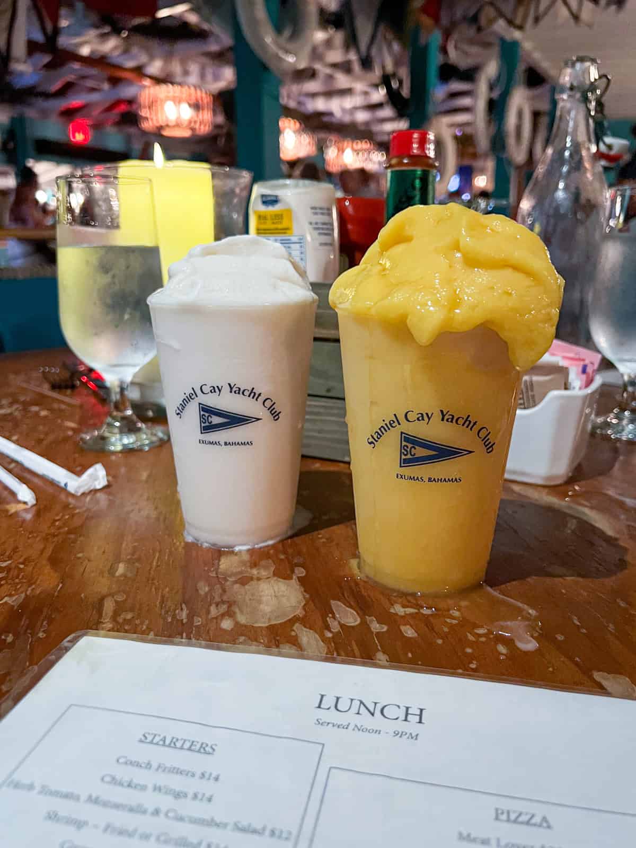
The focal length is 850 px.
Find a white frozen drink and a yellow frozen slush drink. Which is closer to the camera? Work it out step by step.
White frozen drink: at (235, 386), depth ≈ 37.9 cm
Yellow frozen slush drink: at (438, 387), depth ≈ 34.1 cm
Comparison: 34.1 < 37.9
Closer to the camera: yellow frozen slush drink
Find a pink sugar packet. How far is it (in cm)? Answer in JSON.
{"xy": [575, 362], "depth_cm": 50.8}
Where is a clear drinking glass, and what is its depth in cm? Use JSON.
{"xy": [110, 292], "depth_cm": 54.0}
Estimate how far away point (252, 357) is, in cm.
37.7
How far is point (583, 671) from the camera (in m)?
0.318
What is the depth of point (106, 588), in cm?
37.1
